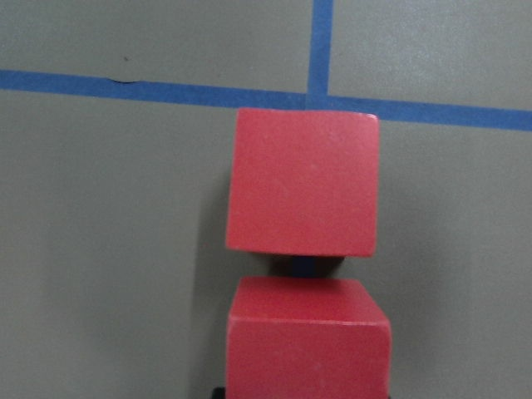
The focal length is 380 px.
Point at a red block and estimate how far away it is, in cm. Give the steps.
Position in the image: (309, 338)
Edge pixels: (228, 338), (390, 338)
Apparent size = 390 − 228 = 162 px
Real size ≈ 4.8 cm
Depth = focal length × real size ÷ apparent size = 380 × 4.8 ÷ 162 = 11.3 cm
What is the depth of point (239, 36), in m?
0.190
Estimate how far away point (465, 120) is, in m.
0.182
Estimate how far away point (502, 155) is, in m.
0.179
